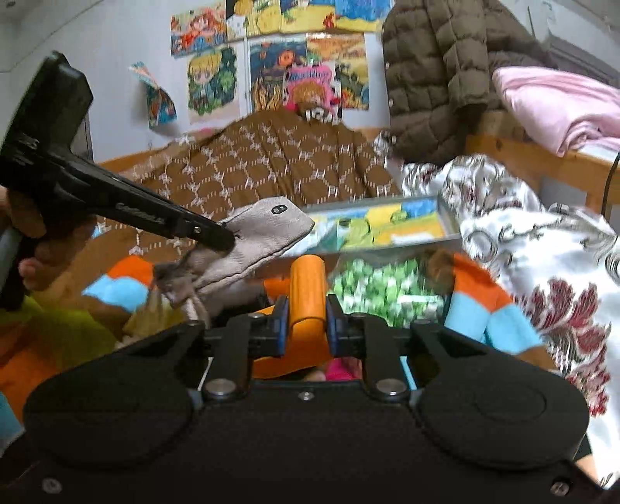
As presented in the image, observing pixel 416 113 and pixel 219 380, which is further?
pixel 416 113

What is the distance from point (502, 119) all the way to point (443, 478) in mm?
747

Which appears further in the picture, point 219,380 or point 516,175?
point 516,175

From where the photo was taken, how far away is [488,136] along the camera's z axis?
59.2 cm

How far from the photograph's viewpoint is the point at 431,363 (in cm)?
7.0

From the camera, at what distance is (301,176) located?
74.0cm

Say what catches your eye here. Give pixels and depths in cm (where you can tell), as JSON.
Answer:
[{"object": "ribbed orange cloth", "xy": [308, 285], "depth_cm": 13.9}, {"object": "white flowered blanket", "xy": [543, 256]}, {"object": "grey cloth", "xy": [267, 229]}]

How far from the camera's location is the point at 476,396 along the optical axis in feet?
0.162

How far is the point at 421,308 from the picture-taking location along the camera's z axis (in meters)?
0.283

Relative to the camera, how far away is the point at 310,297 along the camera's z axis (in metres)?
0.132

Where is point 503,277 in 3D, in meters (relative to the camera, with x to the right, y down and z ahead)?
(0.258, 0.038, 0.336)

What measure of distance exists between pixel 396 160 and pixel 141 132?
1.178 metres

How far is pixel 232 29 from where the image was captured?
3.231 feet

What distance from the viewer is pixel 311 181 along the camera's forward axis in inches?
28.63

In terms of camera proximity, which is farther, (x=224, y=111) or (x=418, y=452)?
(x=224, y=111)

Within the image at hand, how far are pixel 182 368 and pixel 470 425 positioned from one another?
70 millimetres

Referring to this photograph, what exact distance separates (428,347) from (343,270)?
286mm

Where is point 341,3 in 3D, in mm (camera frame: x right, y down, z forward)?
(114, -1116, 945)
